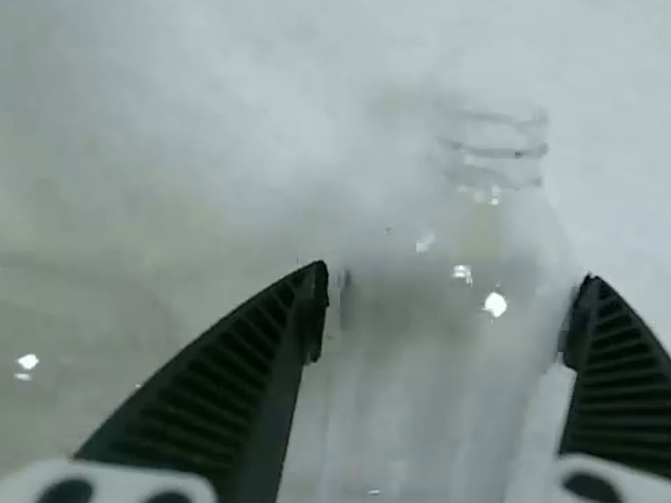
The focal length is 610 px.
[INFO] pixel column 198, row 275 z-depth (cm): 15
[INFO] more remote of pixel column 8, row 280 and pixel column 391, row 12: pixel column 8, row 280
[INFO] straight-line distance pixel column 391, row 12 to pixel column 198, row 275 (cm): 8
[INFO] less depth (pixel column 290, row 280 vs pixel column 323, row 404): pixel column 290, row 280
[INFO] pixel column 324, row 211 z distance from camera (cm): 14
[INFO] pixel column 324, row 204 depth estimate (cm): 14
